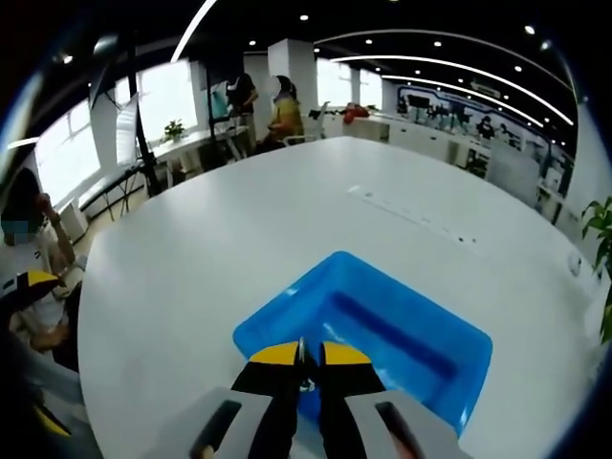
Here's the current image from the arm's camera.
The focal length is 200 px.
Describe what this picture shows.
A gripper with yellow-tipped fingers is held over a blue tray on a white table, in a bright office with people and desks in the background.
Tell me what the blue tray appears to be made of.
The blue tray appears to be made of plastic.
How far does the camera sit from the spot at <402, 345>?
6.1 inches
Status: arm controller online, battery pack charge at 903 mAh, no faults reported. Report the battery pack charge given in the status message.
The battery pack charge is 903 mAh.
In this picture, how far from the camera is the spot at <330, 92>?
168.2 inches
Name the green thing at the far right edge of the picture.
A leafy plant
